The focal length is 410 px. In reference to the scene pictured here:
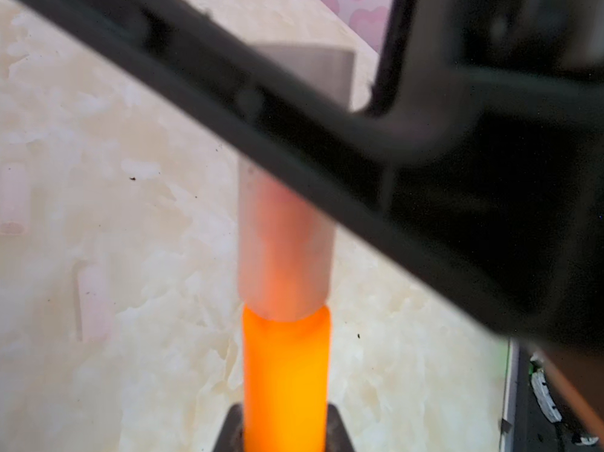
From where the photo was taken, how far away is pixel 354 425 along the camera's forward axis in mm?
270

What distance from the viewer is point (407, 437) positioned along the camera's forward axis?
0.943 ft

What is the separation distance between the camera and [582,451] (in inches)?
14.00

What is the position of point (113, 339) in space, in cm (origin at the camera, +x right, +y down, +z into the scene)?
(-10.2, 5.6, 21.7)

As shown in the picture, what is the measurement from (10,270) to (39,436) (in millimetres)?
79

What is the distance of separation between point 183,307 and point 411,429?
17.5 centimetres

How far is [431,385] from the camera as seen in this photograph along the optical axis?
31.9cm

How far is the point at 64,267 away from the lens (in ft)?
0.720

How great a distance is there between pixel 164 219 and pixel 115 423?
0.372ft

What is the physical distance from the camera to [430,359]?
13.01 inches

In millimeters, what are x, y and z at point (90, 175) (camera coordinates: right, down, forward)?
(-136, -30, 250)

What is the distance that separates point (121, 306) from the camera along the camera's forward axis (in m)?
0.227

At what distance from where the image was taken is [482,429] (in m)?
0.325

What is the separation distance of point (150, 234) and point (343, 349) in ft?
0.493

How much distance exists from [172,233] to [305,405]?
8.37 inches

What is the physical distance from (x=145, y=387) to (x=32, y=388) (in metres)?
0.052

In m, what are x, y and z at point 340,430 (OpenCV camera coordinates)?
(0.007, 0.035, 0.077)

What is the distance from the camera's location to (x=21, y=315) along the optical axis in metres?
0.200
